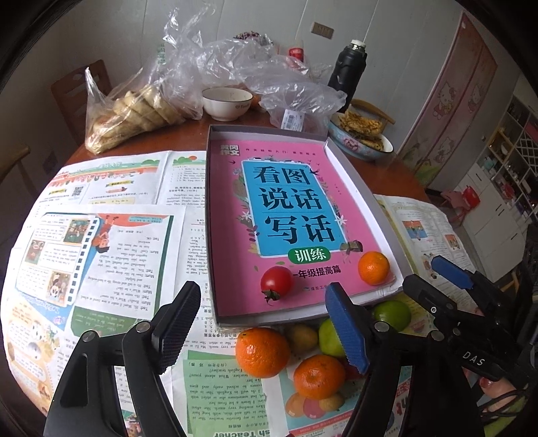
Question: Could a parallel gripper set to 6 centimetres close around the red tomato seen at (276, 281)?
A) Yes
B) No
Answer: A) Yes

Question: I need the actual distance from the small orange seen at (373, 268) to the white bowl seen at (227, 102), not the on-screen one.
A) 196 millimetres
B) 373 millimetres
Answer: B) 373 millimetres

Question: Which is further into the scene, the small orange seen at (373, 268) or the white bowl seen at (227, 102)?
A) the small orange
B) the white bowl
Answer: B) the white bowl

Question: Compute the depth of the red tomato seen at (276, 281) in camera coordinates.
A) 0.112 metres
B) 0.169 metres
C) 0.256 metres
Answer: B) 0.169 metres

